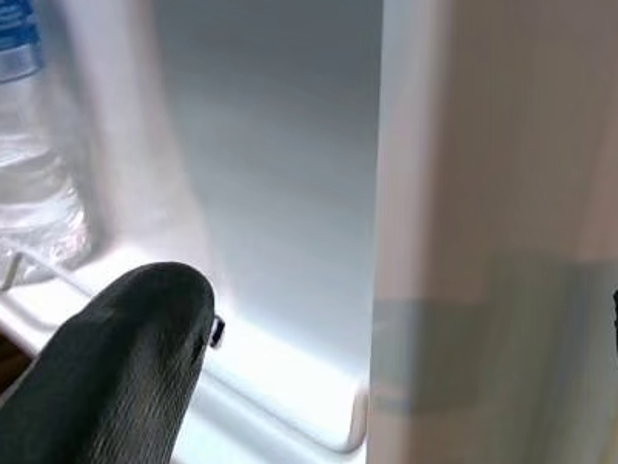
In terms of depth, which comes first from the camera: pixel (83, 363) or pixel (580, 119)? Tell me briefly.
Pixel (83, 363) is nearer.

So how far away from us is pixel (125, 215) in this picture (mm)? No need to be exact. Tell me briefly.
Pixel (125, 215) sits about 317 mm away.

What's the camera's distance to pixel (26, 116) (mm)? No need to be exact. Tell me briefly.
It's 282 mm away.

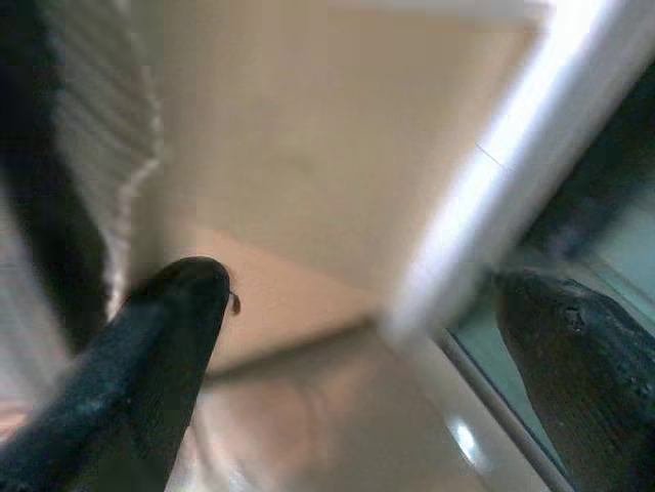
In terms of depth, which comes first from the camera: pixel (334, 339) or pixel (523, 324)? Tell me briefly.
Pixel (523, 324) is nearer.

So how far away from us is pixel (445, 183) in this picture (mm)? No need to be exact. Tell me briefly.
Pixel (445, 183) sits about 769 mm away.

What's the camera's distance to pixel (123, 304) (mm)? No need to be exact. Tell me briefly.
It's 69 mm away.

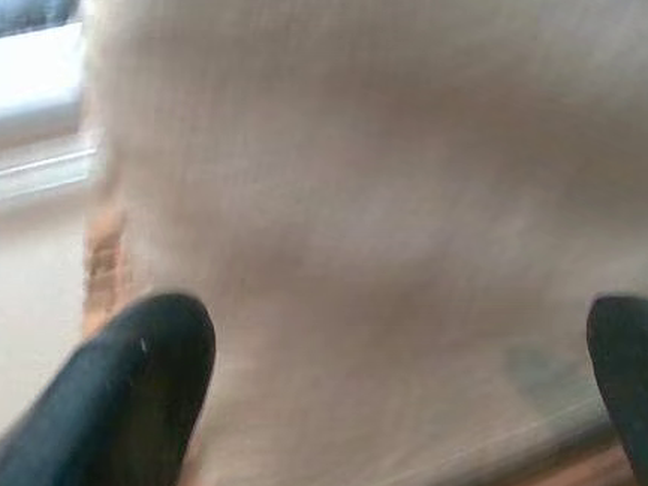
In terms of depth, which comes first from the camera: pixel (117, 420) or pixel (208, 326)? Tell me briefly.
Pixel (117, 420) is nearer.

So how far away from us is pixel (635, 392) in this picture (mm)? No need to be exact. Tell me briefly.
Pixel (635, 392) sits about 85 mm away.

What's the camera's distance to pixel (162, 343) (mm)? No need to be exact. Tell me briefly.
It's 81 mm away.

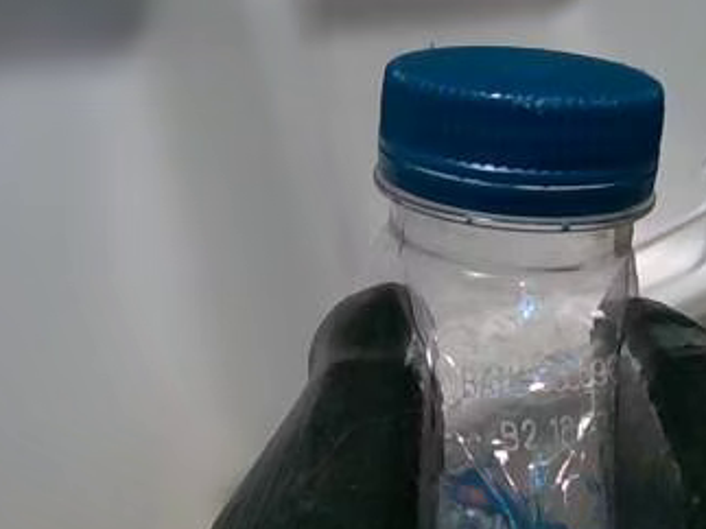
In terms of depth, which comes first from the camera: pixel (436, 283) or pixel (16, 121)? Tell me briefly.
Pixel (436, 283) is nearer.

So how far away from us is pixel (619, 444) in this picture (mm)? No need to be exact. Tell me briefly.
Pixel (619, 444) sits about 85 mm away.

What's the camera's distance to pixel (289, 219) (mm)? No need to be exact. Tell me briefly.
It's 190 mm away.

